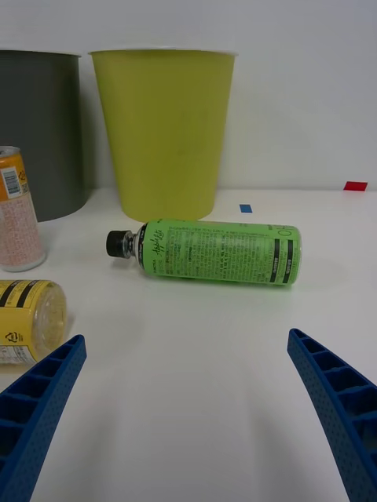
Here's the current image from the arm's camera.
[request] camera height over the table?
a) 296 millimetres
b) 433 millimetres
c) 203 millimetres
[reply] c
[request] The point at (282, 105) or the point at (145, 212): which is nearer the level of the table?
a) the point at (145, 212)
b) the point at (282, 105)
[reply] a
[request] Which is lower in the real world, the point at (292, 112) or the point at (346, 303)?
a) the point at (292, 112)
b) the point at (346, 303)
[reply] b
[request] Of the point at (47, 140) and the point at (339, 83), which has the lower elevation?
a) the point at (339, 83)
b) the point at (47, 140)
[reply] b
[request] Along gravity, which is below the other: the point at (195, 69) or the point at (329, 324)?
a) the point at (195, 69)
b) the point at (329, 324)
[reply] b
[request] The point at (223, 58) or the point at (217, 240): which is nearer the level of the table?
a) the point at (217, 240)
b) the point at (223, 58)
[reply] a
